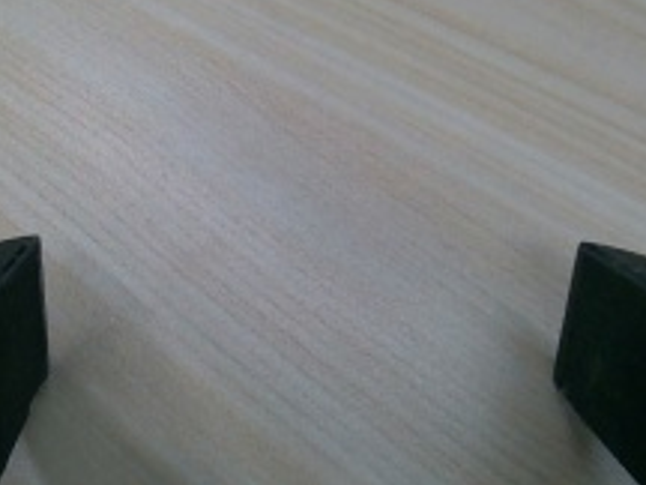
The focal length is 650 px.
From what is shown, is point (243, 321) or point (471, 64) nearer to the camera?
point (243, 321)

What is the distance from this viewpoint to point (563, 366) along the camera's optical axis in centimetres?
10.7

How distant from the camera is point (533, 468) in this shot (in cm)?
10.3

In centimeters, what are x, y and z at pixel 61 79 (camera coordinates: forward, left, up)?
(12.5, 5.3, 3.3)

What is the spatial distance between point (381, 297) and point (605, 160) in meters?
0.053

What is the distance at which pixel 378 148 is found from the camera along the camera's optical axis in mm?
126

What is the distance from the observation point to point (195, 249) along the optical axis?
11.2 centimetres

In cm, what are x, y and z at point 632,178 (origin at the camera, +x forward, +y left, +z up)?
(12.9, -5.7, 1.2)

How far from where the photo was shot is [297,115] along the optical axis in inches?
5.02

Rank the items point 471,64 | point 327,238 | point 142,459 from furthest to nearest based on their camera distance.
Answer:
1. point 471,64
2. point 327,238
3. point 142,459

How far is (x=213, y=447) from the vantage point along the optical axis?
98 millimetres

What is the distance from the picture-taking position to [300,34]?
13.7cm

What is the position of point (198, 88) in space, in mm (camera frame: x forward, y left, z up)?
(128, 25, 31)

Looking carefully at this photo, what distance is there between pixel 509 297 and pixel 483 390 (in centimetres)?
1.7

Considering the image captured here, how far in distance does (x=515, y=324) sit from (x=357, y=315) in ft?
0.086

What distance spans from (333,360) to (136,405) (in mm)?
32

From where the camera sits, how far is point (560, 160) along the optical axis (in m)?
0.130

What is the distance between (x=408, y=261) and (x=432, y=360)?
0.018m

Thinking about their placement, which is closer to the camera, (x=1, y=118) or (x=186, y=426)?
(x=186, y=426)

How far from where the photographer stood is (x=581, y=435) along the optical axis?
0.348ft

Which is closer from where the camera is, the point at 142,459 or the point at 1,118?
the point at 142,459

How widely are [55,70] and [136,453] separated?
0.078 metres

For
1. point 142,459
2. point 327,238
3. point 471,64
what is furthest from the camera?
point 471,64
